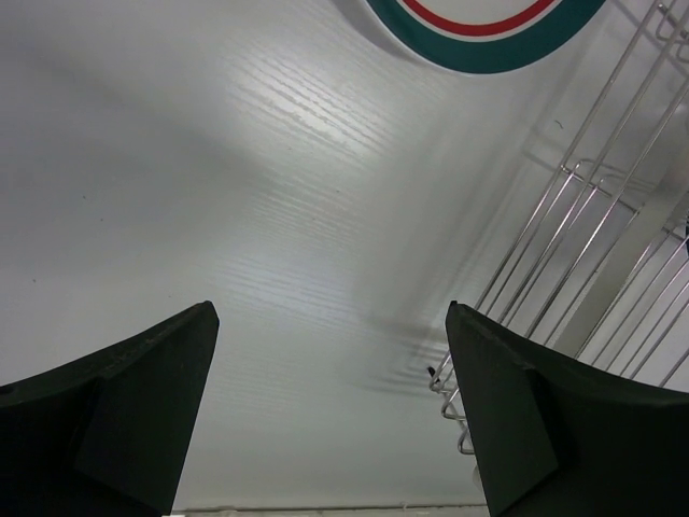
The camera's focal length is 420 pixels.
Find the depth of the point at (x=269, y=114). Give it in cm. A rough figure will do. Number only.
22
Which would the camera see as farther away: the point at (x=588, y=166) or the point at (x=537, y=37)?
point at (x=588, y=166)
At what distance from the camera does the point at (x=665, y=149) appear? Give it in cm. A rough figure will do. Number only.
35
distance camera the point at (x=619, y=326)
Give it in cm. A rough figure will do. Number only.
45
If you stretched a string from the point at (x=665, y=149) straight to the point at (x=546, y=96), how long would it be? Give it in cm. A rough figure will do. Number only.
15
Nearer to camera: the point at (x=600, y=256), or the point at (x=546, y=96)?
point at (x=546, y=96)
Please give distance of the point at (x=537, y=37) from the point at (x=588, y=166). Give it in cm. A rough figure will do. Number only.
13
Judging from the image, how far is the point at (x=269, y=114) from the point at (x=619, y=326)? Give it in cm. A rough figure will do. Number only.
43
